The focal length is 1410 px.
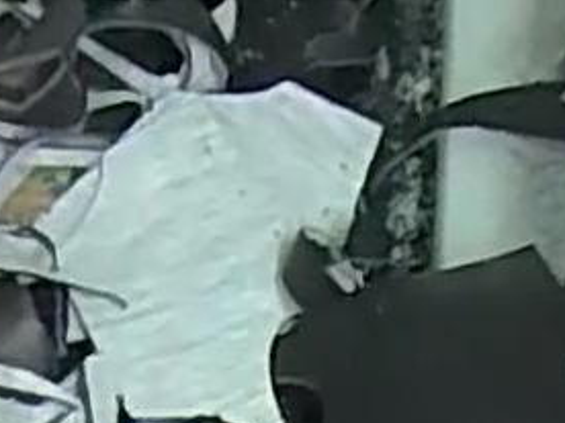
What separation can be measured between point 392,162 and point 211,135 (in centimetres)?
7.7

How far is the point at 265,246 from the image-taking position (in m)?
0.513

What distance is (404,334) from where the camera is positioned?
0.471 m

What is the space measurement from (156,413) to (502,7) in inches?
8.79

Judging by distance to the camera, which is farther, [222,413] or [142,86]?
[142,86]

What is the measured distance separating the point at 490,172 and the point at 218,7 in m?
0.125

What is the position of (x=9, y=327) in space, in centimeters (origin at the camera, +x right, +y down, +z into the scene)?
(-9.0, 3.8, 46.3)

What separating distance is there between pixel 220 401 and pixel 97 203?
9.2 centimetres

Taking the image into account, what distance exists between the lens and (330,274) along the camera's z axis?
0.482 m

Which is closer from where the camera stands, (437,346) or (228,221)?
(437,346)

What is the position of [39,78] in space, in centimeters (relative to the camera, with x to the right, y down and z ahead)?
(-8.6, -4.7, 50.2)

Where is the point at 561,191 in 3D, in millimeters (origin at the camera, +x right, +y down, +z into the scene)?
(101, -7, 510)

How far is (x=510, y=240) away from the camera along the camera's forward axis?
1.626 ft

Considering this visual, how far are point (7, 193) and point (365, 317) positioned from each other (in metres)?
0.139

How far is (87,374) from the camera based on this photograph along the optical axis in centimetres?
44.6

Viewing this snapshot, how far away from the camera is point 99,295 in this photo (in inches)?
18.96

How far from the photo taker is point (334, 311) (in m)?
0.485

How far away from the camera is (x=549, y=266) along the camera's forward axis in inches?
19.43

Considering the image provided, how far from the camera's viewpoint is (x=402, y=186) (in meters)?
0.552

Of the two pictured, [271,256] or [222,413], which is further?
[271,256]

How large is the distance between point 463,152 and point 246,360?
11.5 cm
